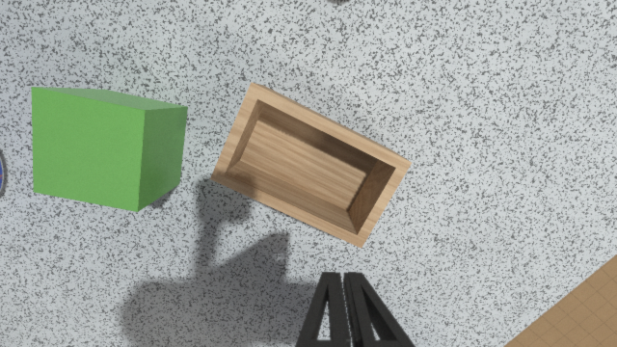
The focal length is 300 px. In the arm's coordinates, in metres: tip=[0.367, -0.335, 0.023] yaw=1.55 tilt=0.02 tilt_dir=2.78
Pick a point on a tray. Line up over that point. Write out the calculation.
Tray: at (308, 166)
Spot straight below the gripper: (324, 181)
Gap right in the image ~ -0.010 m
Gap up in the image ~ 0.010 m
Image right, in the arm's axes = (cos(yaw), sin(yaw)) = (cos(1.55), sin(1.55)) = (0.021, 1.000)
Image up, in the arm's axes = (-sin(yaw), cos(yaw)) = (-1.000, 0.021)
Move = gap right * image right + gap up * image up = -0.010 * (0.021, 1.000) + 0.010 * (-1.000, 0.021) = (-0.010, -0.010) m
Goal = tip + move = (0.367, -0.335) + (-0.010, -0.010) = (0.357, -0.345) m
Distance to move = sqrt((-0.010)**2 + (-0.010)**2) = 0.014 m
Lined up already (within 0.02 m)? 0.014 < 0.02, so yes
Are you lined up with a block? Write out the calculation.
Block: at (105, 146)
Spot straight below the gripper: (324, 181)
Gap right in the image ~ -0.111 m
Gap up in the image ~ 0.032 m
Image right, in the arm's axes = (cos(yaw), sin(yaw)) = (cos(1.55), sin(1.55)) = (0.021, 1.000)
Image up, in the arm's axes = (-sin(yaw), cos(yaw)) = (-1.000, 0.021)
Move = gap right * image right + gap up * image up = -0.111 * (0.021, 1.000) + 0.032 * (-1.000, 0.021) = (-0.034, -0.110) m
Goal = tip + move = (0.367, -0.335) + (-0.034, -0.110) = (0.333, -0.445) m
Distance to move = sqrt((-0.034)**2 + (-0.110)**2) = 0.115 m
Lined up (within 0.02 m)? 0.115 >= 0.02, so no
